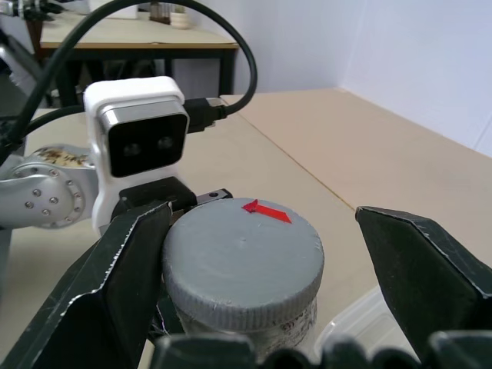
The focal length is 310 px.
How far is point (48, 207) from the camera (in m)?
0.218
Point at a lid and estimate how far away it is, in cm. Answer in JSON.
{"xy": [242, 257], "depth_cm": 7.9}
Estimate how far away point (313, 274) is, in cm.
8.7
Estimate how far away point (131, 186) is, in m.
0.179
